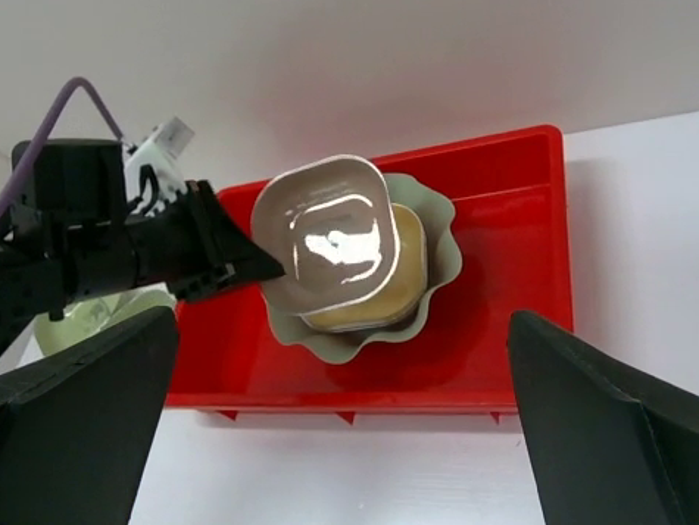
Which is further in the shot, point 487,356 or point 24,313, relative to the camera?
point 487,356

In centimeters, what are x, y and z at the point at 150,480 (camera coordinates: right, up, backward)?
(-22.2, -24.4, -65.5)

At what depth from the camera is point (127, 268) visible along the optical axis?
0.43 metres

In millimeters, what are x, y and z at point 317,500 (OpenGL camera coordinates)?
(-31, -227, -555)

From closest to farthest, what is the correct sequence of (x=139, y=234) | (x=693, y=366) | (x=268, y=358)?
(x=139, y=234), (x=693, y=366), (x=268, y=358)

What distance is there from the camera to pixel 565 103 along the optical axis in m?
0.62

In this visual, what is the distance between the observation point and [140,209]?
0.47 m

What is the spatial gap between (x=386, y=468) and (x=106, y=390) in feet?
1.54

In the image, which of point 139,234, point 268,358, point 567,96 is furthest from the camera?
point 268,358

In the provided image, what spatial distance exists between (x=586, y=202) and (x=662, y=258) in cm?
10.0

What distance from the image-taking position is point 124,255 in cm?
42.7

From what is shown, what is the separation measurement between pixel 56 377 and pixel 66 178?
0.33 metres

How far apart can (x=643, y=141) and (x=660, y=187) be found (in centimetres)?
6.5

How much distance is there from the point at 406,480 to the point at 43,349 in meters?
0.57

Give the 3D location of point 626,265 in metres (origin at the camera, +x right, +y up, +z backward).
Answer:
(0.264, -0.003, -0.543)

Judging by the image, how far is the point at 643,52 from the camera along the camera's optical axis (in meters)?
0.55

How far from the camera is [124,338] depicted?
120 millimetres

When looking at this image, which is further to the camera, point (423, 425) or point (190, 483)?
point (190, 483)

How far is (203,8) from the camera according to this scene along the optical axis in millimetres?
589

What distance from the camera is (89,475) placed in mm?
105

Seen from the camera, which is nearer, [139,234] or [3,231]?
[3,231]

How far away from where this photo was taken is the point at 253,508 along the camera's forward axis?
58.0 centimetres

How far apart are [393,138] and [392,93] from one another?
0.08 meters
